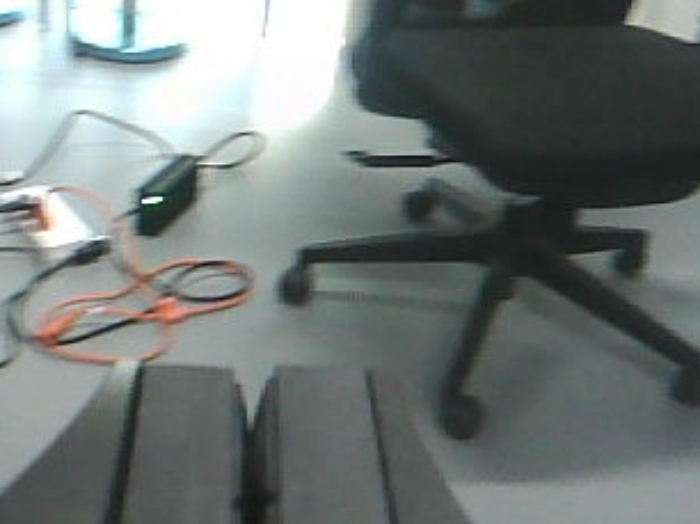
- Which of these two is further from the camera: the point at x=522, y=332, the point at x=390, y=181?
- the point at x=390, y=181
- At what distance from the camera does the point at x=5, y=133 appear? Measure in feet.
- 7 feet
- What distance is the point at x=296, y=140 from the camera at? Measure in feet.
- 8 feet
- How far off is the point at x=257, y=262 from the point at x=5, y=133? Measure in feet.
- 2 feet
- How far away does the point at x=257, y=262 sit from the point where this was shot? Measure in feet.
- 6 feet
- What is the true 3D distance from the point at x=175, y=278 to the point at x=522, y=332? Measure in feet.
- 2 feet
- Tell me how far into the scene the point at x=175, y=278 sits, measured from the camera. Measure in feet.
- 6 feet
